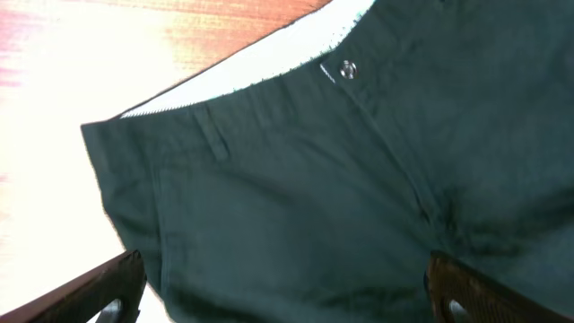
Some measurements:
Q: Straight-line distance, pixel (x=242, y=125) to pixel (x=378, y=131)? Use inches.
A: 4.7 inches
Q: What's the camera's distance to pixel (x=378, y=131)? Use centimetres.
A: 25.8 centimetres
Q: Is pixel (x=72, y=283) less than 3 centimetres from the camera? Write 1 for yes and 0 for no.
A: 0
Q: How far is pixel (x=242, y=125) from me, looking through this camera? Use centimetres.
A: 25.1 centimetres
